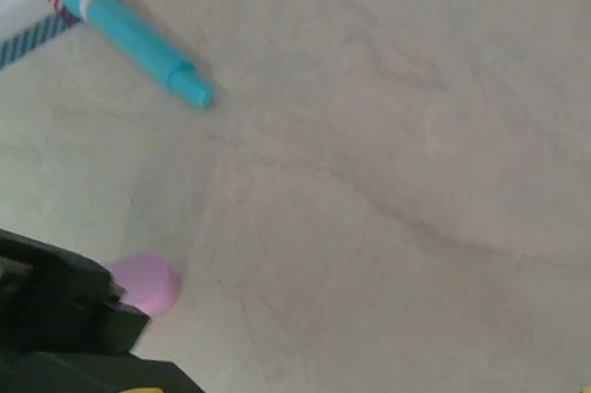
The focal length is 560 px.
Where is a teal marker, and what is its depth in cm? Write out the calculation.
Pixel: (134, 34)
Opposite edges: (122, 48), (147, 21)
Apparent size = √((147 - 122)² + (48 - 21)²) = 37 px
True size ≈ 3.3 cm
Depth = focal length × true size / apparent size = 560 × 3.3 / 37 = 49.9 cm
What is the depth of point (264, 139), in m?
0.455
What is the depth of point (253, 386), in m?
0.356
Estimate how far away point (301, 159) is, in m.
0.441
